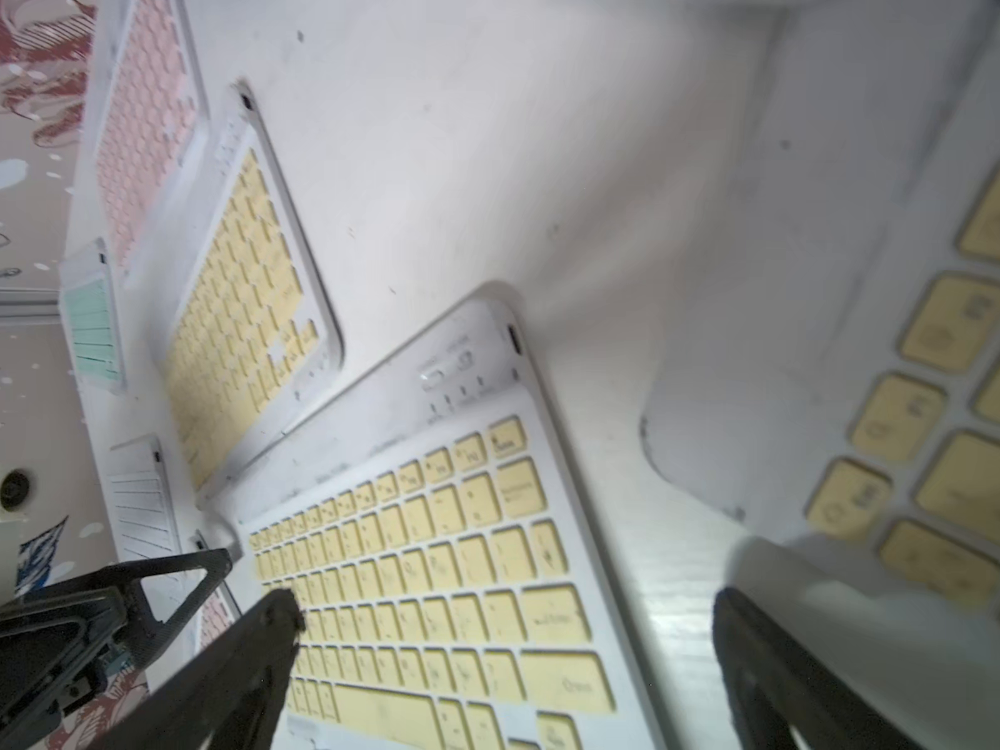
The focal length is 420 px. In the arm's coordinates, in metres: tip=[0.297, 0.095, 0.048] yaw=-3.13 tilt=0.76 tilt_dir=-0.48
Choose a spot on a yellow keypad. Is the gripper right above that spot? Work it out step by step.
Yellow keypad: at (991, 488)
Where the gripper would land: (585, 544)
Gap right in the picture ≈ 0.074 m
Gap up in the picture ≈ 0.036 m
Picture right, in the arm's axes = (cos(yaw), sin(yaw)) = (cos(-3.13), sin(-3.13)) = (-1.000, -0.012)
Picture up, in the arm's axes = (-sin(yaw), cos(yaw)) = (0.012, -1.000)
Move = gap right · picture right + gap up · picture up = 0.074 · (-1.000, -0.012) + 0.036 · (0.012, -1.000) = (-0.074, -0.037) m
Target = tip + move = (0.297, 0.095) + (-0.074, -0.037) = (0.223, 0.058) m
Length of the move = √((-0.074)² + (-0.037)²) = 0.083 m
Lined up (within 0.02 m)? 0.083 ≥ 0.02, so no
